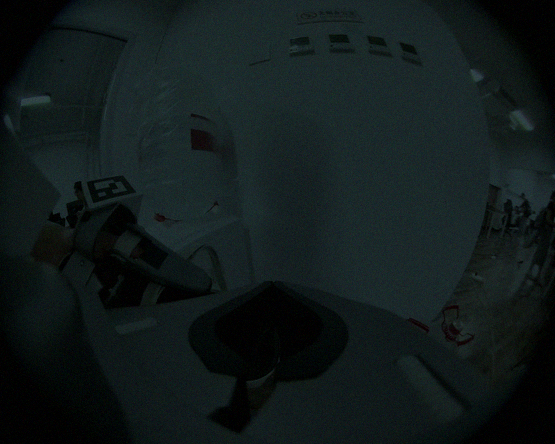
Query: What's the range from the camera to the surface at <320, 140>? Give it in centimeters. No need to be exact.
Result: 33 centimetres
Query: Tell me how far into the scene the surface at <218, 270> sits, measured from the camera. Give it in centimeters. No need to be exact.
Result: 36 centimetres
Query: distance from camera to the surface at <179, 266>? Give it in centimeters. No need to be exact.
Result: 10 centimetres
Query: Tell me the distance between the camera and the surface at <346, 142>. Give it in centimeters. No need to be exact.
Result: 31 centimetres
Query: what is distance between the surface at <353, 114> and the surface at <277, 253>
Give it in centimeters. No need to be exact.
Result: 52 centimetres
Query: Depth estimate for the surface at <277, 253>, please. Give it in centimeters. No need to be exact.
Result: 49 centimetres
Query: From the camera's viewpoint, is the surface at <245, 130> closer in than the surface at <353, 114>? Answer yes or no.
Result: no
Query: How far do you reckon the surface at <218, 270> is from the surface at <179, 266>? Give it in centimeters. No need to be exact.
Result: 29 centimetres
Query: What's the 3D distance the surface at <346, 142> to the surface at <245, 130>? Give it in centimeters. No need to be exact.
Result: 32 centimetres
